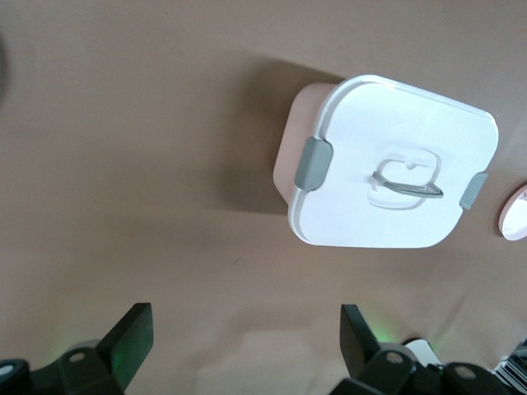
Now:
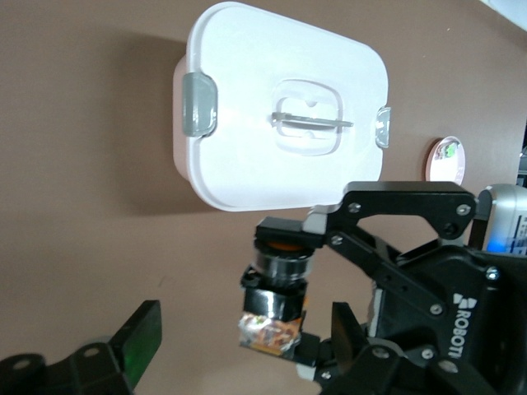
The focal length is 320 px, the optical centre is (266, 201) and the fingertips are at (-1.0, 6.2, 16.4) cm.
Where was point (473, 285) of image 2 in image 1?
out of view
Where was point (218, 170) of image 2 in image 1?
[313, 216]
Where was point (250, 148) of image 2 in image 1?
[344, 200]
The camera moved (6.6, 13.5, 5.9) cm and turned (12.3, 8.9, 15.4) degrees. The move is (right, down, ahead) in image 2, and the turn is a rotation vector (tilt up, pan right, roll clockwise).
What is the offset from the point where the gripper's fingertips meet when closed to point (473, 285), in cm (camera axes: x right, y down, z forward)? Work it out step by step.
Same point in image 1: out of view, so can't triangulate
Depth ≈ 16.1 cm
Right of the camera = (x − centre x) × depth / focal length = (473 − 266) × 16.1 / 320 = 10.4 cm
Down from the camera = (y − centre y) × depth / focal length = (285 − 201) × 16.1 / 320 = 4.2 cm
From the fingertips = (right, down, depth) − fingertips = (10.4, 4.2, 16.1) − (-1.0, 6.2, 16.4) = (11.4, -2.0, -0.3) cm
Is that point where the fingertips would close? no
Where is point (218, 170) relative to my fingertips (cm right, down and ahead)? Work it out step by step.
Same point in image 1: (313, 216)
Lens distortion: small
Corrected for the turn = (313, 216) rotated by (-12.3, -8.9, -15.4) degrees = (276, 279)
Shift in y = 279 − 170 = 109 px
Pixels from centre = 279 − 201 = 78 px
Depth = (focal length × move down − pixels from centre × move ahead) / shift = (320 × 13.5 − 78 × 5.9) / 109 = (4320 − 460.2) / 109 = 3859.8 / 109 = 35.4 cm
Right of the camera = (x − centre x) × depth / focal length = (218 − 266) × 35.4 / 320 = -5.3 cm
Down from the camera = (y − centre y) × depth / focal length = (170 − 201) × 35.4 / 320 = -3.4 cm
From the fingertips = (right, down, depth) − fingertips = (-5.3, -3.4, 35.4) − (-1.0, 6.2, 16.4) = (-4.3, -9.6, 19.0) cm
Is that point where the fingertips would close? no
